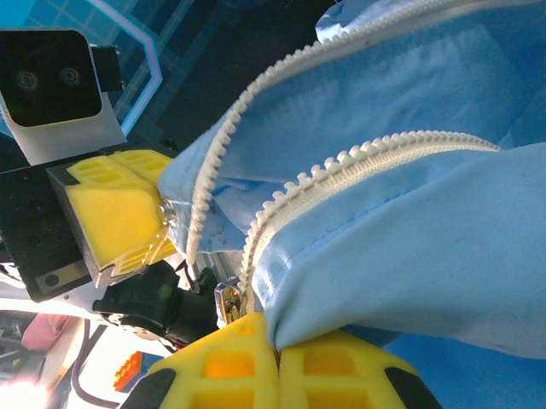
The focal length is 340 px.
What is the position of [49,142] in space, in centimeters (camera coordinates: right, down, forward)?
(-11.7, -3.4, 17.2)

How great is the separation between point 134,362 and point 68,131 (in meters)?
0.43

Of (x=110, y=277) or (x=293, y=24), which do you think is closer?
(x=110, y=277)

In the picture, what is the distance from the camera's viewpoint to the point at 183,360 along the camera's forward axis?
0.07 metres

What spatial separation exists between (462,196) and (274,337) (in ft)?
0.20

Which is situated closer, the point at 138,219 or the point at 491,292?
the point at 491,292

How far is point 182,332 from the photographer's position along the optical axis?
1.402 ft

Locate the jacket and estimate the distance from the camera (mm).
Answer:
(409, 256), 80 mm

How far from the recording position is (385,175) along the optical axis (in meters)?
0.09

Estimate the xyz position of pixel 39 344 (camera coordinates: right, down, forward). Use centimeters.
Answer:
(-70.6, 41.2, 99.5)

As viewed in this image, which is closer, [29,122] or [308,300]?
[308,300]

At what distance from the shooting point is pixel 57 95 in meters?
0.17

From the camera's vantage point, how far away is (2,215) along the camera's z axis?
0.495 ft

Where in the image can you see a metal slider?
(227, 300)

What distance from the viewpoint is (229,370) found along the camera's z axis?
71mm

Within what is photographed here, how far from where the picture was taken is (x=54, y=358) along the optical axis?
909mm

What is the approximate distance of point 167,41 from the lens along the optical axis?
0.60 metres

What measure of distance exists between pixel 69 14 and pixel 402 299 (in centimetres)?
66.9

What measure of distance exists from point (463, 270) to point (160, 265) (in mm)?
395
